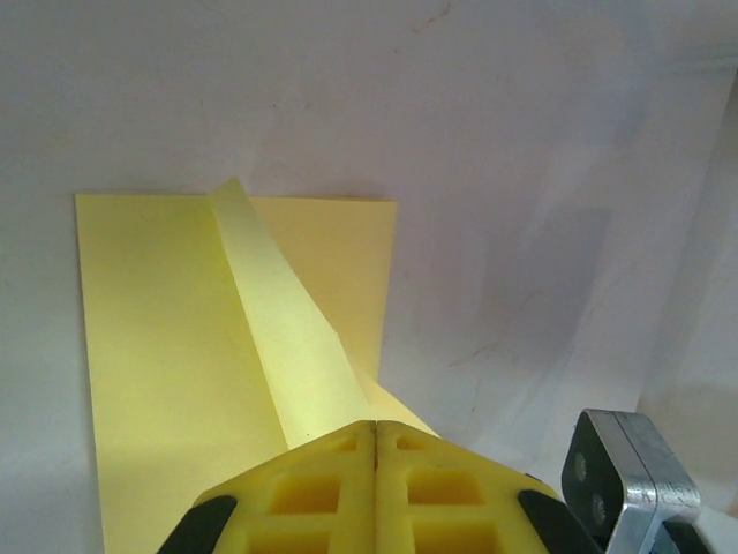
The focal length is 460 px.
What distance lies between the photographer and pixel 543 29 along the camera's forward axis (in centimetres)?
21.3

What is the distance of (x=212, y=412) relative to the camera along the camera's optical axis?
0.129 metres

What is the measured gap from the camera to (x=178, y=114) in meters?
0.105

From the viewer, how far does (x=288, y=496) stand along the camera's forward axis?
0.072 m

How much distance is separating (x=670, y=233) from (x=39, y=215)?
0.577 m

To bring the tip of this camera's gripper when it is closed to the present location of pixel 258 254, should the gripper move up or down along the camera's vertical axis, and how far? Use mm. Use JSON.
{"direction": "up", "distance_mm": 41}

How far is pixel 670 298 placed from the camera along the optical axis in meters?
0.580

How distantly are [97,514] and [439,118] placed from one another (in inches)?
6.47

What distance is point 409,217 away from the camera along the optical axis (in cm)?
17.3

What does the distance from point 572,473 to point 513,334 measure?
0.103 metres

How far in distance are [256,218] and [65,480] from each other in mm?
77

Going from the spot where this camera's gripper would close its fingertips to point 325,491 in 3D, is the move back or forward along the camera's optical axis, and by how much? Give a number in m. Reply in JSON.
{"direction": "back", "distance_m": 0.021}

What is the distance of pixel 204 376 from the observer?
125 mm

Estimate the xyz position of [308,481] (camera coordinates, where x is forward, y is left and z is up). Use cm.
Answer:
(7.2, 1.0, -3.3)

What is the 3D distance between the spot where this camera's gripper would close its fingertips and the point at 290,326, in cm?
4.8

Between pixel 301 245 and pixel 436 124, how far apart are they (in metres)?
0.075

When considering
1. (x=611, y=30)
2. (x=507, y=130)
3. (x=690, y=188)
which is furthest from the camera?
(x=690, y=188)

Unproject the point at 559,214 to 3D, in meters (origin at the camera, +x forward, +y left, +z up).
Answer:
(0.272, -0.115, 0.038)

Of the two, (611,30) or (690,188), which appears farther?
(690,188)

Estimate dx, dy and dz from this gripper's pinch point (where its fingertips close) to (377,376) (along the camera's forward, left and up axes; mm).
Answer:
(86, -2, -5)

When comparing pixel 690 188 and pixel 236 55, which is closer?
pixel 236 55

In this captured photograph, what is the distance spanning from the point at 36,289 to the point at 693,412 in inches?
29.04

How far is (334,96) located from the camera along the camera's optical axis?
13.6 centimetres

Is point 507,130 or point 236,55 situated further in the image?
point 507,130

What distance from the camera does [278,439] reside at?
0.491 ft

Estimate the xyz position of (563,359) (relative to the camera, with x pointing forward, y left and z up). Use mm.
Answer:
(334, -143, -61)

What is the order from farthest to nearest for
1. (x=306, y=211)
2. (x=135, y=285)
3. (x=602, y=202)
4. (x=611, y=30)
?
1. (x=602, y=202)
2. (x=611, y=30)
3. (x=306, y=211)
4. (x=135, y=285)
